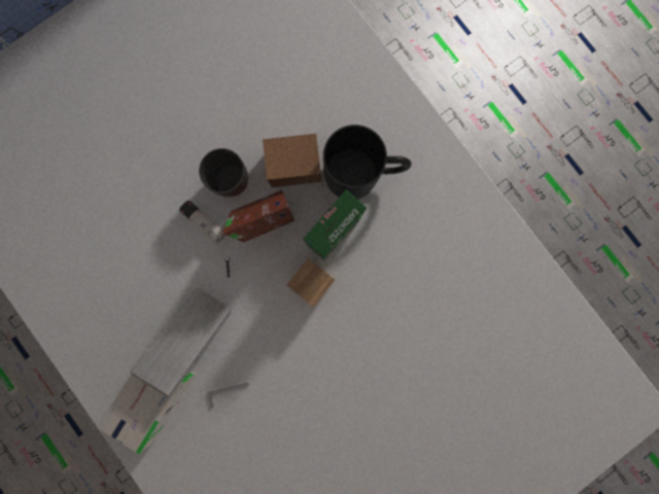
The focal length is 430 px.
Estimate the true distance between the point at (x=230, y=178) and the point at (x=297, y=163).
about 10.9 centimetres
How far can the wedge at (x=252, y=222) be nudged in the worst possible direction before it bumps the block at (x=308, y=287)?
about 5.8 centimetres
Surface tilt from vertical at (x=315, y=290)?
about 90 degrees
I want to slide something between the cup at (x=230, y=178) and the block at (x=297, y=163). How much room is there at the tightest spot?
about 2.6 centimetres
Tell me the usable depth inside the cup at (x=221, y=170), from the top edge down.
about 5.8 centimetres
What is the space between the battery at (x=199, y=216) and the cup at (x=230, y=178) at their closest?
about 3.3 centimetres
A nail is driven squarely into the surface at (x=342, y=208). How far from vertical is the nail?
about 0 degrees
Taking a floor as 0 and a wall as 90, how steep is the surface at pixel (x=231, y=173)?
about 0 degrees
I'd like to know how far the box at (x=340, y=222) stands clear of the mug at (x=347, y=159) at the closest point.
about 0.7 centimetres
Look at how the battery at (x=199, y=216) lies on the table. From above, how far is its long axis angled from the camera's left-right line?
about 42 degrees
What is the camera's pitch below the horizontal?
about 86 degrees
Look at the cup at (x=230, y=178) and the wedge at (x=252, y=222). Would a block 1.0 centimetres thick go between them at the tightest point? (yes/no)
yes
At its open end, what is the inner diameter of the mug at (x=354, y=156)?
about 7.4 centimetres
